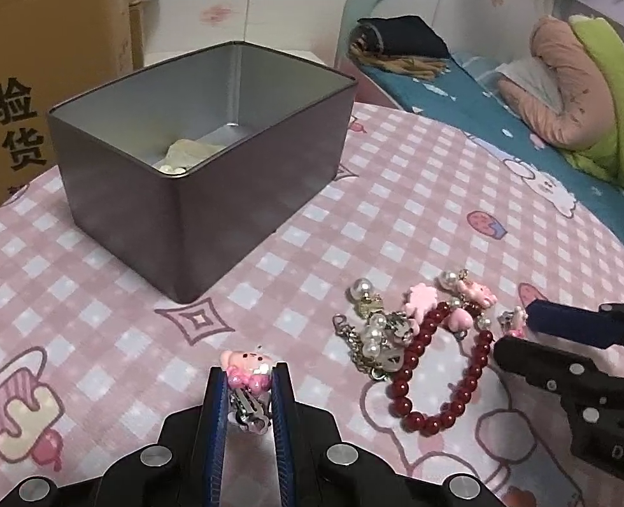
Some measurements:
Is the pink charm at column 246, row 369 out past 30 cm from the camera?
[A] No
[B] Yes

A

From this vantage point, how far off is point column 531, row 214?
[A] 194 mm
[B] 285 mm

B

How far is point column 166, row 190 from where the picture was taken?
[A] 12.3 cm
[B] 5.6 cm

A

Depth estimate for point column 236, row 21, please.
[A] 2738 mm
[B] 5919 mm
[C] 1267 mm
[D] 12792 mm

C

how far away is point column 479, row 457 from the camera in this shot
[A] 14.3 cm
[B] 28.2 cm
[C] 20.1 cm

A

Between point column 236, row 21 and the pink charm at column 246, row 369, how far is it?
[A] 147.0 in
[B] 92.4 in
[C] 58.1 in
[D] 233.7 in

C

